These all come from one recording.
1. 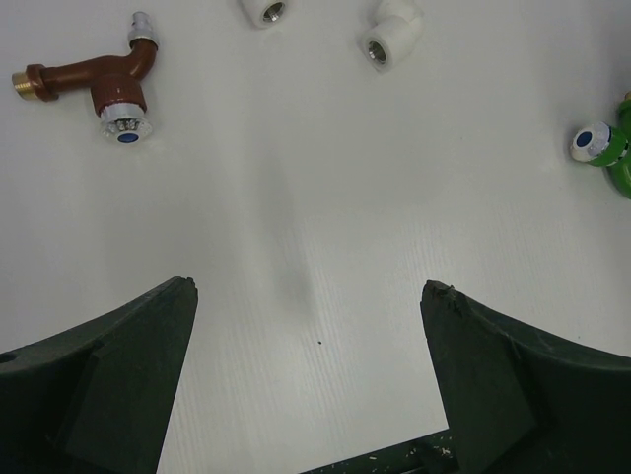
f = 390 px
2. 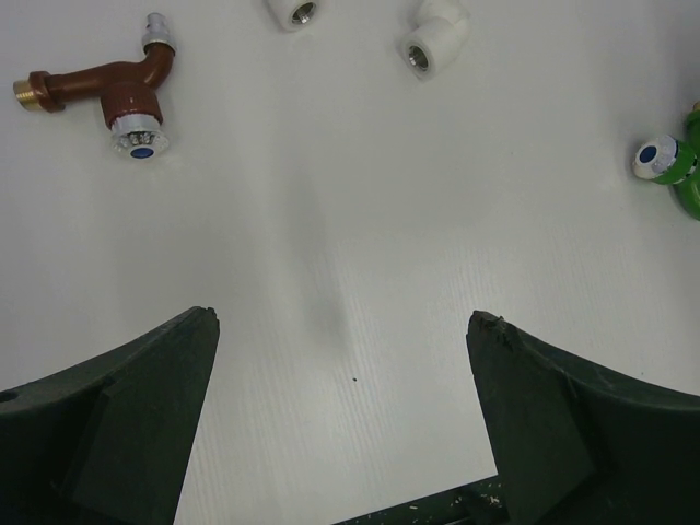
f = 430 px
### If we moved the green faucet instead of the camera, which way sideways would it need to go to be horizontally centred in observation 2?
left

